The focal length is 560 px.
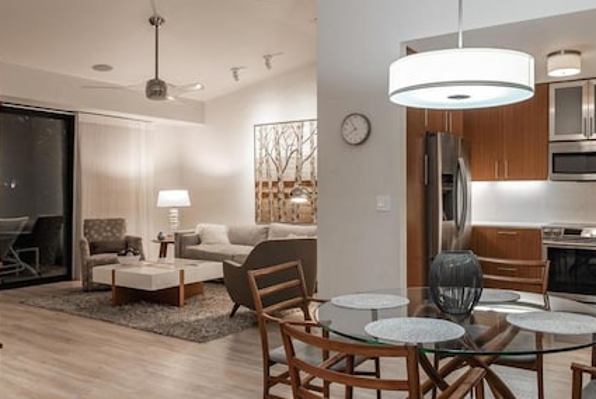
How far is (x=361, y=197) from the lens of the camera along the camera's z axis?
4.31 metres

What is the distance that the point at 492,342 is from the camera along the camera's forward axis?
1.94 m

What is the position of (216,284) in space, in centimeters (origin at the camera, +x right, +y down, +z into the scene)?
(-109, 116, 765)

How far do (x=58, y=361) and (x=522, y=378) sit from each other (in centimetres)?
331

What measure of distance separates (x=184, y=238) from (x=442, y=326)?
6.53 metres

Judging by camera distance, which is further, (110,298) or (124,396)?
(110,298)

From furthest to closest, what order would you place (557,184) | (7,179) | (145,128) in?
1. (145,128)
2. (7,179)
3. (557,184)

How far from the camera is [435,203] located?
4498mm

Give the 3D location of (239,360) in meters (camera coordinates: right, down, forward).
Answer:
(-0.43, 1.19, 4.15)

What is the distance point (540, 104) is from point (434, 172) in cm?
178

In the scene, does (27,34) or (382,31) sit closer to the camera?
(382,31)

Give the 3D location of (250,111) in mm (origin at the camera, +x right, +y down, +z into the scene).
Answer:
(-711, -1327, 8614)

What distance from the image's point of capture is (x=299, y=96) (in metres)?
8.03

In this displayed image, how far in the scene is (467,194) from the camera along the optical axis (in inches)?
197

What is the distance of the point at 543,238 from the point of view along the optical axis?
517cm

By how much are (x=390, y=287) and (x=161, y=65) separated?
4.71 metres

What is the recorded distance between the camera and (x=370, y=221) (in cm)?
427

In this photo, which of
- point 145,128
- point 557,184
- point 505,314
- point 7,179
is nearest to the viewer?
point 505,314

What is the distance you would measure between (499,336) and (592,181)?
4082 mm

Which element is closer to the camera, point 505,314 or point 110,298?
point 505,314

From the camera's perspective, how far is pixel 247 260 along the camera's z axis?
17.0 ft

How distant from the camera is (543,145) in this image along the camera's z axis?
5.46 meters

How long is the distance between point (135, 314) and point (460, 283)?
13.8 ft
